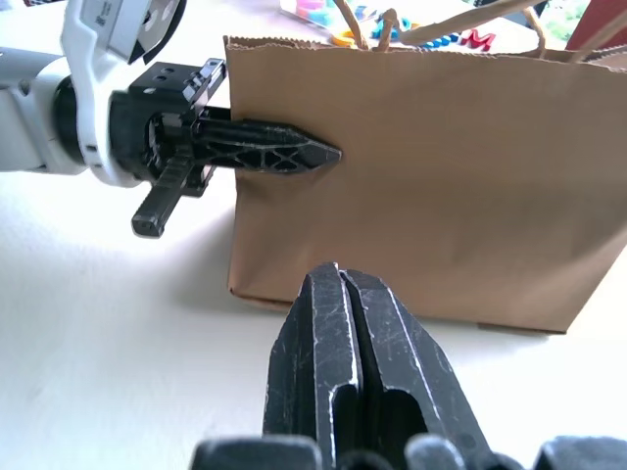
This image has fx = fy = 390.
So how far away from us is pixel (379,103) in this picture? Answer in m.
I'd say 0.162 metres.
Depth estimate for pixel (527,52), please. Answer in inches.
I'd say 7.2 inches.
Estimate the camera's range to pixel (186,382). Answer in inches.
The depth is 8.0 inches.
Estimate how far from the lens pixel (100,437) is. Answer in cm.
It's roughly 18.4 centimetres from the lens.
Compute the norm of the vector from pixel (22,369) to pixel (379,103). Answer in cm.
I'd say 22.6 centimetres.
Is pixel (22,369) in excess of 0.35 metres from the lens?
nope
